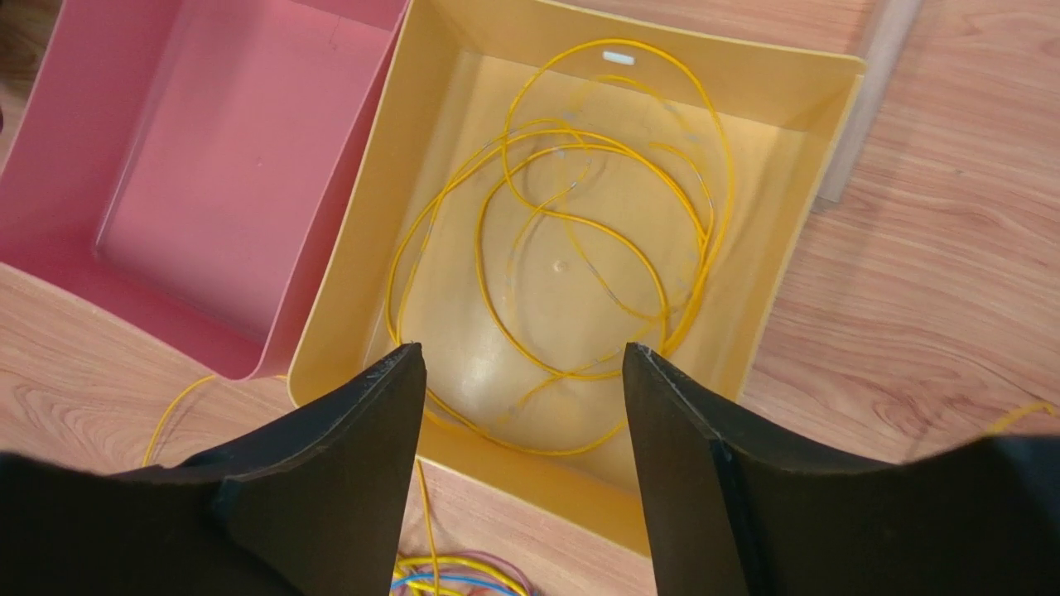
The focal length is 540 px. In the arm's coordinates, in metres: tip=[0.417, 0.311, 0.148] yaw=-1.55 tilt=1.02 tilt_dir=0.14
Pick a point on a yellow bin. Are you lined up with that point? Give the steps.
Yellow bin: at (373, 248)
Going straight down, the gripper lands at: (570, 359)
Error right in the picture ≈ -0.093 m
Error up in the picture ≈ 0.055 m
Picture right, in the arm's axes = (cos(yaw), sin(yaw)) = (cos(-1.55), sin(-1.55)) = (0.021, -1.000)
Picture up, in the arm's axes = (-sin(yaw), cos(yaw)) = (1.000, 0.021)
Move = error right · picture right + error up · picture up = -0.093 · (0.021, -1.000) + 0.055 · (1.000, 0.021) = (0.053, 0.094) m
Goal = tip + move = (0.417, 0.311) + (0.053, 0.094) = (0.470, 0.405) m
Length of the move = √(0.053² + 0.094²) = 0.108 m
Lined up (within 0.02 m)? 0.108 ≥ 0.02, so no
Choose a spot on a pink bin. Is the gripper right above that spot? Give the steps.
Pink bin: at (213, 162)
Going straight down, the gripper lands at: (570, 359)
Error right in the picture ≈ -0.212 m
Error up in the picture ≈ 0.118 m
Picture right, in the arm's axes = (cos(yaw), sin(yaw)) = (cos(-1.55), sin(-1.55)) = (0.021, -1.000)
Picture up, in the arm's axes = (-sin(yaw), cos(yaw)) = (1.000, 0.021)
Move = error right · picture right + error up · picture up = -0.212 · (0.021, -1.000) + 0.118 · (1.000, 0.021) = (0.114, 0.214) m
Goal = tip + move = (0.417, 0.311) + (0.114, 0.214) = (0.531, 0.525) m
Length of the move = √(0.114² + 0.214²) = 0.242 m
Lined up (within 0.02 m)? 0.242 ≥ 0.02, so no
